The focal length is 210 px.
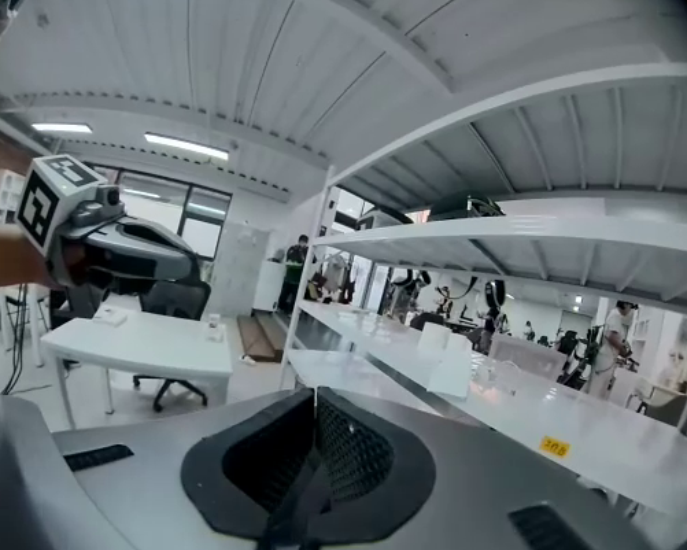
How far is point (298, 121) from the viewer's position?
7.001 ft

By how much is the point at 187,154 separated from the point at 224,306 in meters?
3.17

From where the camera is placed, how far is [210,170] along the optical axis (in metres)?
3.62

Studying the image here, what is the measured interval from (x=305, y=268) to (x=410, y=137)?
98.9 cm

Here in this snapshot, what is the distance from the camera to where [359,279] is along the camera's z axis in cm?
624.9

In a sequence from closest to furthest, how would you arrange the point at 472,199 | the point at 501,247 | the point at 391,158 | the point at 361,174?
the point at 501,247 → the point at 472,199 → the point at 391,158 → the point at 361,174

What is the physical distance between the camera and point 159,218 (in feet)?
11.22

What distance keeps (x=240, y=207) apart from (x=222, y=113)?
238.4 cm

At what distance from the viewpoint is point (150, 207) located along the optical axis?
327.3cm

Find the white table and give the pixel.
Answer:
(141, 340)

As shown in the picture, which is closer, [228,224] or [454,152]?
[454,152]

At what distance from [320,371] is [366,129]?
2.45 m

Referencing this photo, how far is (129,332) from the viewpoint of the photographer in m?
0.64

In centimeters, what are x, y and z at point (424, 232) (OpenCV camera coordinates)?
(26.2, -13.8, 65.7)

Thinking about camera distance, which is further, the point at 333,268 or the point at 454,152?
the point at 333,268

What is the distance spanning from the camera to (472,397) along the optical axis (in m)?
0.41

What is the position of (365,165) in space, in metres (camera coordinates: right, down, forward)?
(0.127, -0.587, 1.056)

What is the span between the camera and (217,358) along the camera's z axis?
29.73 inches

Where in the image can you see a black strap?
(279, 536)
